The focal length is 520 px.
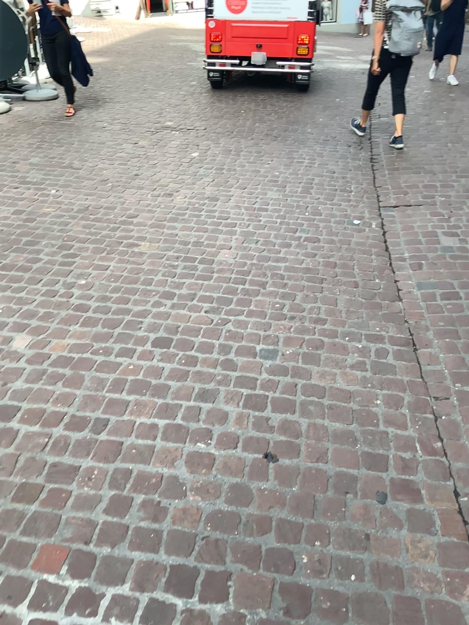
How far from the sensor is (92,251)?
10.3 feet

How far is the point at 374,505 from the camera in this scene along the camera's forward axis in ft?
5.43

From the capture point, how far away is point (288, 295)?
2732 millimetres

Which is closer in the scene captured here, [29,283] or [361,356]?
[361,356]

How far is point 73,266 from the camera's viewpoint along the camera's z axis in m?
2.98

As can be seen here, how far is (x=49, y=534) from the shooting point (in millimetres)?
1568

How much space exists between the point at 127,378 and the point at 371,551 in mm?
1151

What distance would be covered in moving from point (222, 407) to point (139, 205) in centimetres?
214

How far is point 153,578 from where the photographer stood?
1.46m

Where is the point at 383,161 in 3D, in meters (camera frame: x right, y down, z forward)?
(1.36, -1.31, 4.68)

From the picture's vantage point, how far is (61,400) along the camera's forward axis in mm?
2064

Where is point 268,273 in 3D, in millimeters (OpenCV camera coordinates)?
(200, -183, 2932)

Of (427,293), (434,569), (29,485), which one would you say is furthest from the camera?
(427,293)

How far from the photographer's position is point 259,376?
219 centimetres

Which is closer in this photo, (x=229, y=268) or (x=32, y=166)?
(x=229, y=268)

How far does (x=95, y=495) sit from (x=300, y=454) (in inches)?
27.9

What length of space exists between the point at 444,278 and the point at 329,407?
1288 millimetres

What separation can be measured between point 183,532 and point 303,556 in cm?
36

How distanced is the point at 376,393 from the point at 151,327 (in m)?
1.08

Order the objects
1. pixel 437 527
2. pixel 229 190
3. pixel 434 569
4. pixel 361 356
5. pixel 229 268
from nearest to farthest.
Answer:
pixel 434 569
pixel 437 527
pixel 361 356
pixel 229 268
pixel 229 190

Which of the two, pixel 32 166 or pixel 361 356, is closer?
pixel 361 356

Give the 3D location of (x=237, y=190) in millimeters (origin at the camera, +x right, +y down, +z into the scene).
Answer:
(27, -894, 4012)

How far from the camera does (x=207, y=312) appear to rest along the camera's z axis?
2594 millimetres
